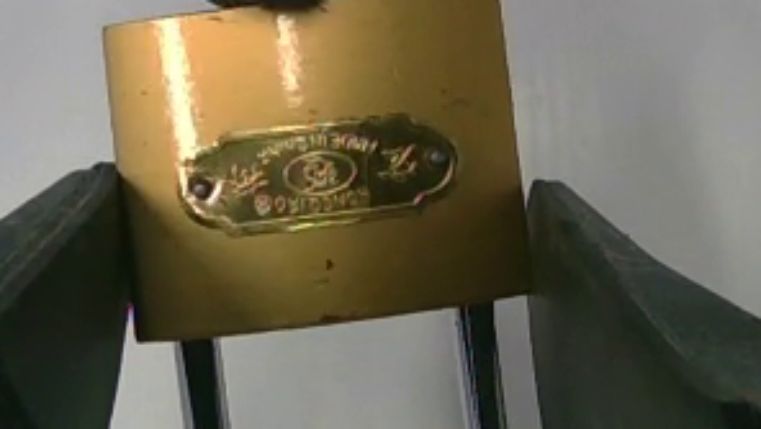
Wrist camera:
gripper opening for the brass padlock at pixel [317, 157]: 5 centimetres
